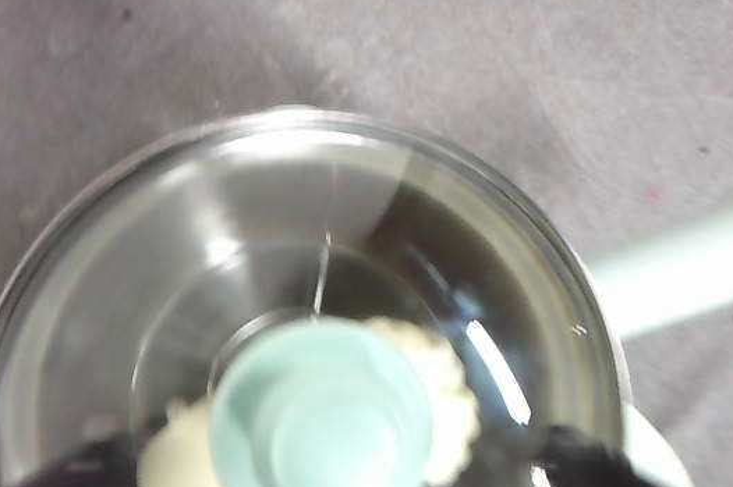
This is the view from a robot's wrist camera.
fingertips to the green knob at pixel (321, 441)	14 millimetres
